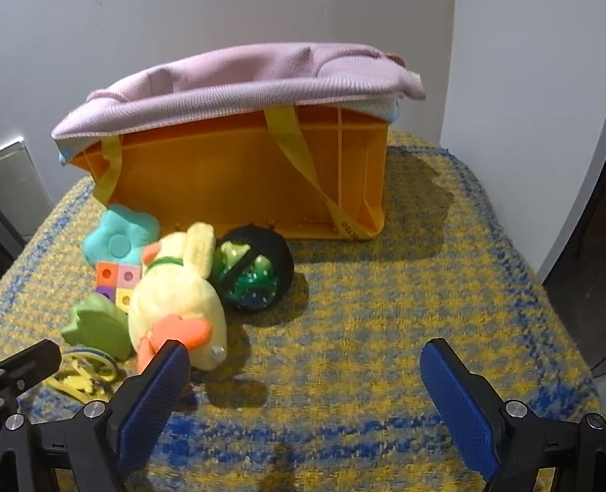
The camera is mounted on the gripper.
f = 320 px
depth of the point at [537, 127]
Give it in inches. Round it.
9 inches.
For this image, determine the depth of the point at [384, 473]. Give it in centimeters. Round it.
14 centimeters.
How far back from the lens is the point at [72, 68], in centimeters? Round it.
42 centimeters.
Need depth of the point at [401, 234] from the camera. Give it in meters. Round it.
0.28 meters.
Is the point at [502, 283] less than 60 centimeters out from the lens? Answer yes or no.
Yes.
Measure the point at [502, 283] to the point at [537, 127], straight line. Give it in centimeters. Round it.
16 centimeters.
